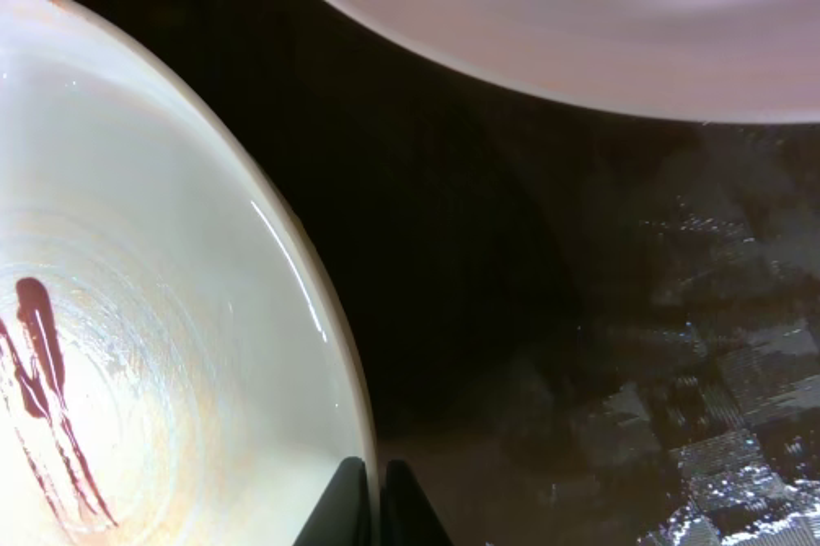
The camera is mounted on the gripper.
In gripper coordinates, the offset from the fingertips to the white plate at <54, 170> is 0.071 meters left, 0.047 meters up and 0.045 meters forward.
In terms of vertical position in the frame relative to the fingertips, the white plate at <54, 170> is further up.
